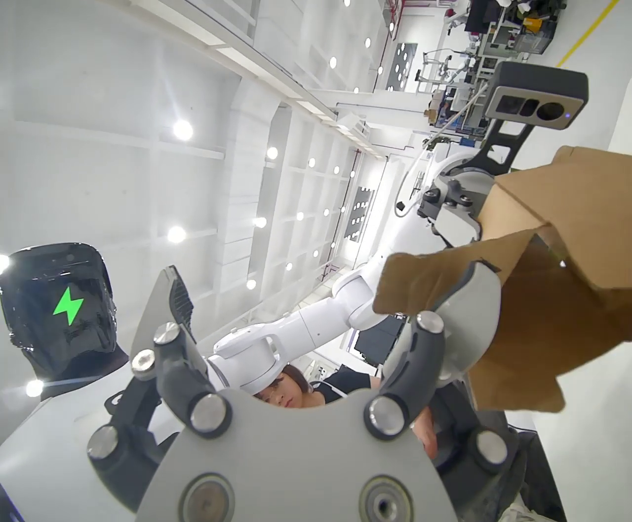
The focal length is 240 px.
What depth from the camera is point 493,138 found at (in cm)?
21.7

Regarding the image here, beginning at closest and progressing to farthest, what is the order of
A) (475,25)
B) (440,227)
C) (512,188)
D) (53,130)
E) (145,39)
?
(512,188) < (440,227) < (475,25) < (53,130) < (145,39)

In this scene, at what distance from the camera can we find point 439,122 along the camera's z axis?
12.273 ft

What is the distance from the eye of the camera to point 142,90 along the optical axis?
2.931m

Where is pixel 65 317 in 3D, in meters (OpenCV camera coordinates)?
(-0.379, 0.100, 0.354)

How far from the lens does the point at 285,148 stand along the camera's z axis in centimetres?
449.0

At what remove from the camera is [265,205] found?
4759mm

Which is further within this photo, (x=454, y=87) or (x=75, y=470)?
(x=454, y=87)

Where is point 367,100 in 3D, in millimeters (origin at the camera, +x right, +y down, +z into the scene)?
(1179, -2891, 4304)

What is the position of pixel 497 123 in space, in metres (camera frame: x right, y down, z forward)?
(0.178, -0.120, 0.200)

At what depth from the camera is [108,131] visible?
9.262ft

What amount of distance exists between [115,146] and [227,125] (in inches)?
65.24

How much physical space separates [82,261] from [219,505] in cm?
51.6

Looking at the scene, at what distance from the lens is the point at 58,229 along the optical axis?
2.731 metres

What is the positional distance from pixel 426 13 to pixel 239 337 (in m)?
6.904

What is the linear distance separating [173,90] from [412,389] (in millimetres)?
4315

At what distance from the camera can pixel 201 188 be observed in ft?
12.772

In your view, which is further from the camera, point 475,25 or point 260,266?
point 260,266

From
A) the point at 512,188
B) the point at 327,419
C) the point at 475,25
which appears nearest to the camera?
the point at 327,419

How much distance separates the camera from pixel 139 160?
124.32 inches

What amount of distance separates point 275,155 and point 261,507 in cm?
494.4

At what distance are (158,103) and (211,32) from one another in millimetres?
1140

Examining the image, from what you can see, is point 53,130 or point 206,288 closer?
point 53,130
